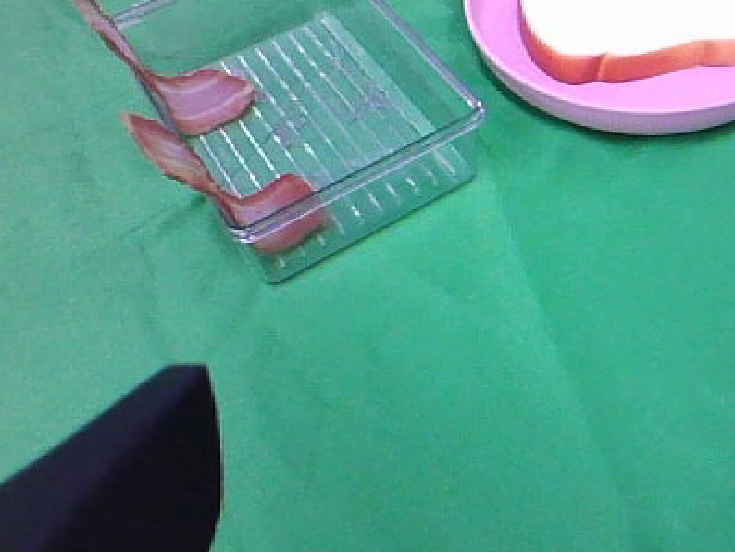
Would a rightward motion of the gripper carry it away from the orange crust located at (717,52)? (Y/N)
=> N
The bent reddish-brown bacon strip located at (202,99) to the left of the fingertips? (Y/N)
=> Y
